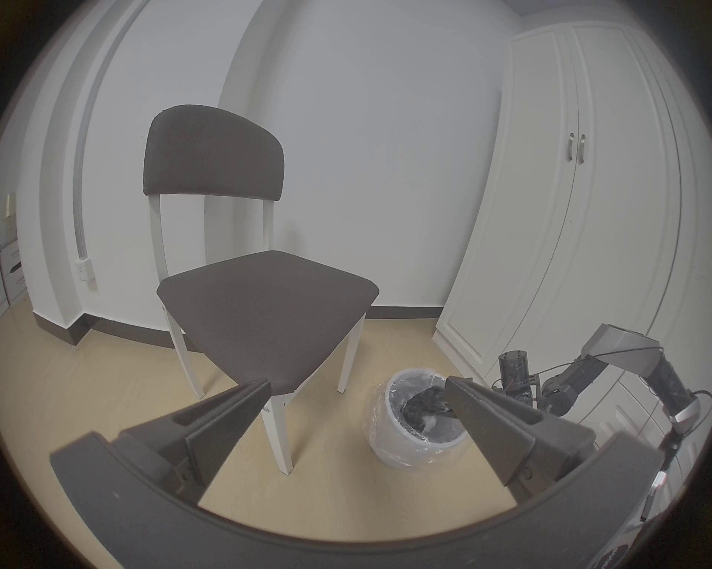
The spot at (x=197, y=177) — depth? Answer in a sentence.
The depth is 0.286 m.

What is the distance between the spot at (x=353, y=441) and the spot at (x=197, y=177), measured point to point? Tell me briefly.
Close to 0.788 m.

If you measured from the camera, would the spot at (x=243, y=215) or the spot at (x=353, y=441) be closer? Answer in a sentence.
The spot at (x=353, y=441) is the nearer one.

